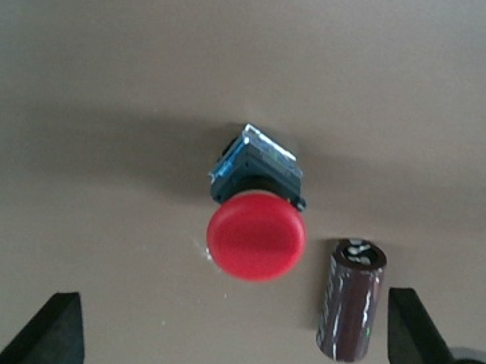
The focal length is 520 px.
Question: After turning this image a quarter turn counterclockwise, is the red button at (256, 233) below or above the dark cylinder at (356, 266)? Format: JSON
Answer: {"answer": "below"}

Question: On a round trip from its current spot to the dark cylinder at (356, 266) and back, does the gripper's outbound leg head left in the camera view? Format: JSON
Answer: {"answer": "no"}

